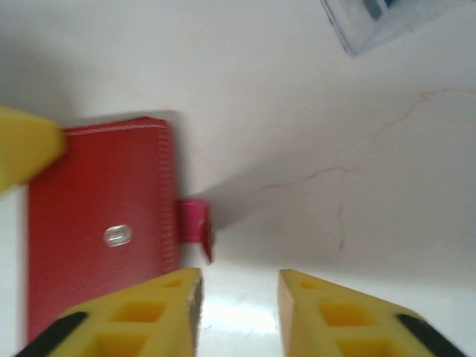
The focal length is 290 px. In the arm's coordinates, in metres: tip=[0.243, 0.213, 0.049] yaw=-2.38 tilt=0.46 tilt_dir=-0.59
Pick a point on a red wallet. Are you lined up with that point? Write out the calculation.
Red wallet: pixel (103, 236)
Where the gripper would land: (250, 247)
Error right in the image: about -0.067 m
Error up in the image: about 0.006 m
Image right, in the arm's axes = (cos(yaw), sin(yaw)) = (cos(-2.38), sin(-2.38)) = (-0.724, -0.690)
Image up, in the arm's axes = (-sin(yaw), cos(yaw)) = (0.690, -0.724)
Move = error right * image right + error up * image up = -0.067 * (-0.724, -0.690) + 0.006 * (0.690, -0.724) = (0.053, 0.042) m
New position = tip + move = (0.243, 0.213) + (0.053, 0.042) = (0.296, 0.255) m
Distance to move = sqrt(0.053^2 + 0.042^2) = 0.068 m
Lined up (within 0.02 m)? 0.068 >= 0.02, so no
